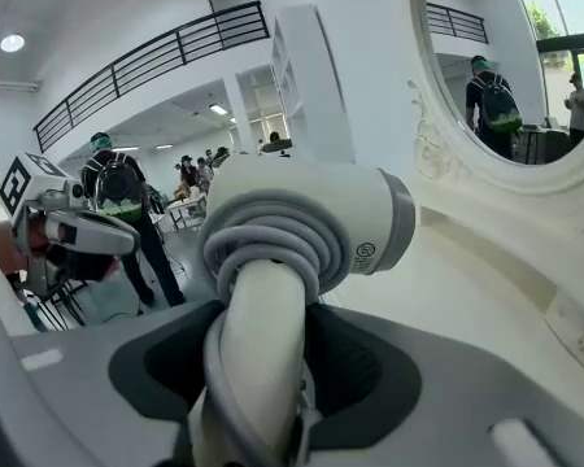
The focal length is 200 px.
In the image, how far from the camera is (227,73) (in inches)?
97.85

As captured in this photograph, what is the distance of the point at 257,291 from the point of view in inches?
3.19

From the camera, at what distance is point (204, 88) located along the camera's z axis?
2766 mm

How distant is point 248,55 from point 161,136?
3.01 meters

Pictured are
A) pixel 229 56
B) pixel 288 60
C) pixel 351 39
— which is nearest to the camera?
pixel 351 39

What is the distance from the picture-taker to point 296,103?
1.23 m

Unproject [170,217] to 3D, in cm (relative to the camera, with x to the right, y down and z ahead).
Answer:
(-249.8, -29.9, 357.7)

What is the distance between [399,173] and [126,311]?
8.454 feet

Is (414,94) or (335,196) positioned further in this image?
(414,94)

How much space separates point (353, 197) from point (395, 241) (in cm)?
3.8

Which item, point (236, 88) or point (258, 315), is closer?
point (258, 315)

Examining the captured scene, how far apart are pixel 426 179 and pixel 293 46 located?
1078 mm

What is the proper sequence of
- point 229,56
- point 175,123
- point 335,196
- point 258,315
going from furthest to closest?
point 175,123 → point 229,56 → point 335,196 → point 258,315

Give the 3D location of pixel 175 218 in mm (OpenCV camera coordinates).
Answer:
(-2439, -281, 3687)

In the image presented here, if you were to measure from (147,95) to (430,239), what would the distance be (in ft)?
14.43

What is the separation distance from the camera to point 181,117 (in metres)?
3.71

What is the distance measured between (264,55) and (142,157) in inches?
156.96

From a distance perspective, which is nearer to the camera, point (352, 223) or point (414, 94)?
point (352, 223)

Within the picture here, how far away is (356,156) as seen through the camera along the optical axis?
1.18m

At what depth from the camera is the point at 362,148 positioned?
1056mm

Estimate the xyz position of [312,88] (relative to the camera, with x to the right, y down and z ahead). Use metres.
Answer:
(0.144, -0.869, 1.009)

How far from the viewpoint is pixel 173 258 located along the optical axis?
2526 mm

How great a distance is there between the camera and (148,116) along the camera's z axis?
298.6 cm
